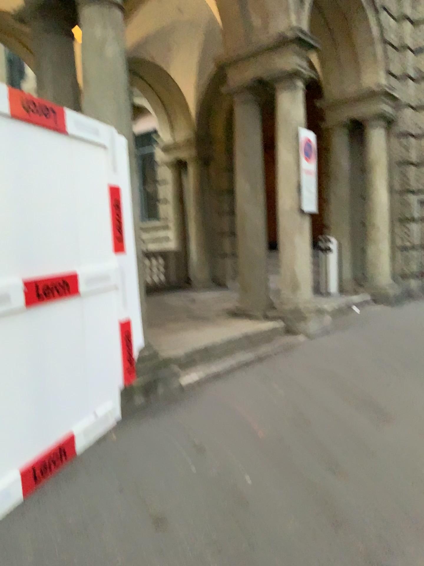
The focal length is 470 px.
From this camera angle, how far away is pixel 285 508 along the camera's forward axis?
2.32 meters

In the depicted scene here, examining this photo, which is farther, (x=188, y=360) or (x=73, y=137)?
(x=188, y=360)

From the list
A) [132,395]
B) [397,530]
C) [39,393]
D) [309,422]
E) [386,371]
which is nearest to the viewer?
[397,530]

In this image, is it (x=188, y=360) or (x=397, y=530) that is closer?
(x=397, y=530)

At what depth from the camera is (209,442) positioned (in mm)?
3111

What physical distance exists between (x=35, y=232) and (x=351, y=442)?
2334 mm

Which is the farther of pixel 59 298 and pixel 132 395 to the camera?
pixel 132 395

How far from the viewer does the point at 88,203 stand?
121 inches

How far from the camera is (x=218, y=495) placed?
8.09 ft

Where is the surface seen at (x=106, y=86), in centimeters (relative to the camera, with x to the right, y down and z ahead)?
(-84, -153, 377)

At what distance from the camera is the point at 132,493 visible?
252 centimetres

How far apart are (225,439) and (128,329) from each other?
1064 mm

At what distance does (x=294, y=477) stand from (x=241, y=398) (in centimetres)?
136

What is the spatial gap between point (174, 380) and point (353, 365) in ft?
6.30

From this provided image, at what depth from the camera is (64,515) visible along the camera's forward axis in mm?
2334

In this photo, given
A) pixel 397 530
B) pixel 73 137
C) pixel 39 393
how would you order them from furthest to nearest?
pixel 73 137
pixel 39 393
pixel 397 530

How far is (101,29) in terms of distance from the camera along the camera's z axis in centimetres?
386

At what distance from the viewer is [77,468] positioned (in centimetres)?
279

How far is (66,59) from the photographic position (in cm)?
416

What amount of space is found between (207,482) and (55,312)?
1290 mm

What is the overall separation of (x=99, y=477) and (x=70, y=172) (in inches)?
71.4

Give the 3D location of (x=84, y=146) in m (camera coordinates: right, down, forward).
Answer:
(-0.81, -0.84, 3.01)

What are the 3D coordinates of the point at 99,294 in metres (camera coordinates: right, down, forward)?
(-0.76, 0.12, 3.19)
